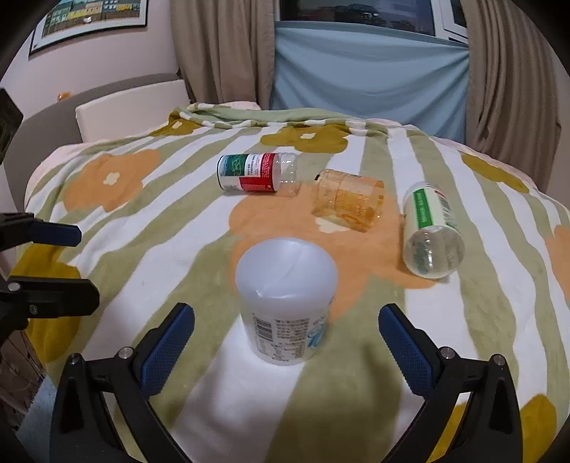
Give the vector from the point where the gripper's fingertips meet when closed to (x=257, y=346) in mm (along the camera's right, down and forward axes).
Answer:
(-19, 32, 5)

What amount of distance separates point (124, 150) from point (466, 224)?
86.3 centimetres

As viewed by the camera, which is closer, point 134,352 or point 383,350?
point 134,352

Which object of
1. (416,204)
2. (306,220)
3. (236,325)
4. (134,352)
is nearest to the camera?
(134,352)

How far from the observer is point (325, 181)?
0.253 meters

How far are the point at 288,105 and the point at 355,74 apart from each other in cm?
40.9

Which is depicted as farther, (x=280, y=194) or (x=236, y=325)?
(x=280, y=194)

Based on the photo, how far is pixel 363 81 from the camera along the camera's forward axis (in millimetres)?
824

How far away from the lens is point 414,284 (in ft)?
0.594

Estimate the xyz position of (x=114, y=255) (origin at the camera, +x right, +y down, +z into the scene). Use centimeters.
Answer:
(-22.2, 1.6, 22.1)

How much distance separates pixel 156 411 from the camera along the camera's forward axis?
10.2 cm

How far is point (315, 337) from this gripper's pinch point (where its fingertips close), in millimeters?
28

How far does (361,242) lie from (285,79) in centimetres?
114.0

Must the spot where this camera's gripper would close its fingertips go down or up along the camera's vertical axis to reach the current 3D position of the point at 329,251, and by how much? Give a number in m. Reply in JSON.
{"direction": "up", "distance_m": 0.029}

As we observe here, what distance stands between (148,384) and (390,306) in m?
0.113

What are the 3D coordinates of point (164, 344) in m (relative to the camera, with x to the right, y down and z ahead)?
(-0.049, 0.042, 0.073)

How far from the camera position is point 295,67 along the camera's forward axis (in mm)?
881

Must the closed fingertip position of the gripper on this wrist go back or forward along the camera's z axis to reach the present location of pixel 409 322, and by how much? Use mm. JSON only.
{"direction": "back", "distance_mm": 46}

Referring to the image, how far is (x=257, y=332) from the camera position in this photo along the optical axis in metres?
0.122

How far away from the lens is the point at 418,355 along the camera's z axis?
2.53 inches

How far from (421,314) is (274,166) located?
0.262 metres

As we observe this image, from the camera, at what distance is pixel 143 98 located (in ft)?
2.326

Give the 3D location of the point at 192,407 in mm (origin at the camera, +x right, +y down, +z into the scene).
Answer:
(-63, 112, 108)

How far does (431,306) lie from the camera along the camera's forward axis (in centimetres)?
15.8

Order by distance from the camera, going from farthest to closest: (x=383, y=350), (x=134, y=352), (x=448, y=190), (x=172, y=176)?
(x=172, y=176), (x=448, y=190), (x=383, y=350), (x=134, y=352)

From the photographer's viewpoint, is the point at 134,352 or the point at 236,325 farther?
the point at 236,325

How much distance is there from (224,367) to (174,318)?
7.2 centimetres
